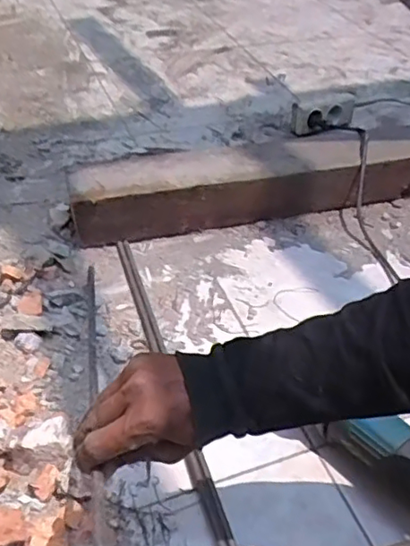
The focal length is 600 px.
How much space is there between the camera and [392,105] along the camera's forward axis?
4.349ft

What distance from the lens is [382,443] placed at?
58.6 centimetres

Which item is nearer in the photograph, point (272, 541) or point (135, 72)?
point (272, 541)

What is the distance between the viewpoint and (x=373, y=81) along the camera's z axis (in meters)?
1.41

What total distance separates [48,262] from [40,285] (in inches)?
1.85

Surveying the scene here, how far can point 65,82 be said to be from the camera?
1.41m

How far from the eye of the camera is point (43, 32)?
1638 mm

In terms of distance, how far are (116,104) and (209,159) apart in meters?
0.43

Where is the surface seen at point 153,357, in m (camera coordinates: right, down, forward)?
(-0.037, 0.062, 0.436)

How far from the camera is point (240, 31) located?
1.68 metres

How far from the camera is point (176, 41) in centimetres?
161.1

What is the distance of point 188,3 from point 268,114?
68.3 centimetres

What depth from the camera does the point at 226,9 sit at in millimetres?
1829

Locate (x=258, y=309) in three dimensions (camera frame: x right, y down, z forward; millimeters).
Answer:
(74, 51, 831)

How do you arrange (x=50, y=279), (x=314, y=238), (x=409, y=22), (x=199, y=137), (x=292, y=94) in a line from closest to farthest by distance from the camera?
(x=50, y=279) < (x=314, y=238) < (x=199, y=137) < (x=292, y=94) < (x=409, y=22)

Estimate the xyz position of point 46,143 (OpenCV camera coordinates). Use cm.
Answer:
(-29.4, -23.9, 119.7)

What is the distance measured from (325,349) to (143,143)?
0.86 meters

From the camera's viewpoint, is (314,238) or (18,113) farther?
(18,113)

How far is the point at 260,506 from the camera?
605 millimetres

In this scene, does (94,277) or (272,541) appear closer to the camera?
(272,541)

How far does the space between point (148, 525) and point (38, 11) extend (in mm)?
1582

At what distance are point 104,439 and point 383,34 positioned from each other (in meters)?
1.62

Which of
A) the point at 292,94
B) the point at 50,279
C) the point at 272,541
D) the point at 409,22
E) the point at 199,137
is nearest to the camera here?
the point at 272,541
